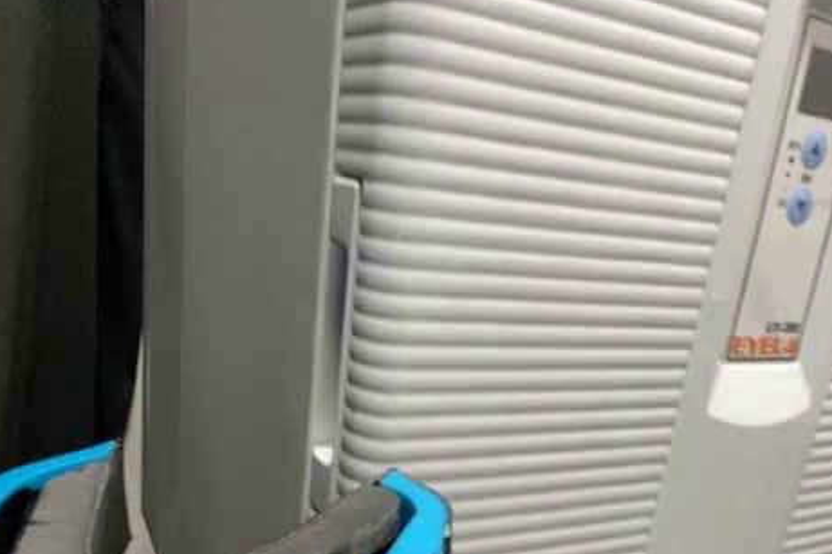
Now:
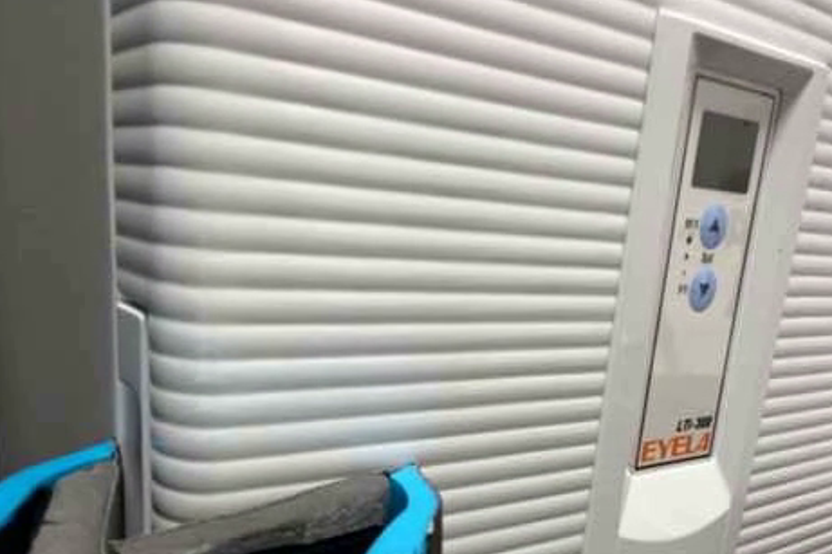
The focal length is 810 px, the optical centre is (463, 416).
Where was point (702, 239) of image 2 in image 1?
[804, 160]
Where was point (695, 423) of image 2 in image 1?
[784, 327]
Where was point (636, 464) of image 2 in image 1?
[727, 355]
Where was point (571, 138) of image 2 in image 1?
[696, 60]
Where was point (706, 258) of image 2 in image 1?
[805, 178]
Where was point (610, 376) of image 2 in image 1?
[712, 274]
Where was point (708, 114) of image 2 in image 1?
[816, 50]
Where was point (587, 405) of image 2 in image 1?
[690, 294]
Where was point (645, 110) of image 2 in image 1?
[761, 41]
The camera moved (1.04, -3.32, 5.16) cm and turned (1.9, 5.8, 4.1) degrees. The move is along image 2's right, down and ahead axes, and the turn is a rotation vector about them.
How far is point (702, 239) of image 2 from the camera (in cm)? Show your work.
In image 1: (804, 160)
Lens distortion: small
Without the rotation = (804, 160) rotated by (-1.9, -5.8, -4.1) degrees = (691, 178)
Shift in y = 178 - 239 = -61 px
Pixels from centre = 178 - 416 = -238 px
Depth = (focal length × move down - pixels from centre × move ahead) / shift = (810 × (-3.32) - (-238) × 5.16) / (-61) = (-2689.2 - (-1228.08)) / (-61) = -1461.12 / (-61) = 24.0 cm
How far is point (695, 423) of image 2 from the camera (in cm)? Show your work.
In image 1: (784, 327)
Lens distortion: small
Without the rotation = (784, 327) rotated by (-1.9, -5.8, -4.1) degrees = (686, 338)
Shift in y = 338 - 423 = -85 px
Pixels from centre = 338 - 416 = -78 px
Depth = (focal length × move down - pixels from centre × move ahead) / shift = (810 × (-3.32) - (-78) × 5.16) / (-85) = (-2689.2 - (-402.48)) / (-85) = -2286.72 / (-85) = 26.9 cm
